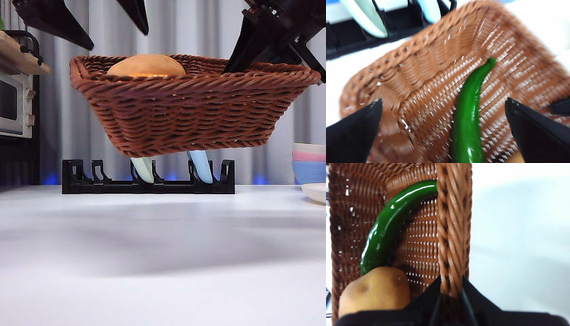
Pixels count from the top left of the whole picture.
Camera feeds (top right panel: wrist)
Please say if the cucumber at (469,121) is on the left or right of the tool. right
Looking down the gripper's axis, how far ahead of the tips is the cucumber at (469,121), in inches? 3.7 inches
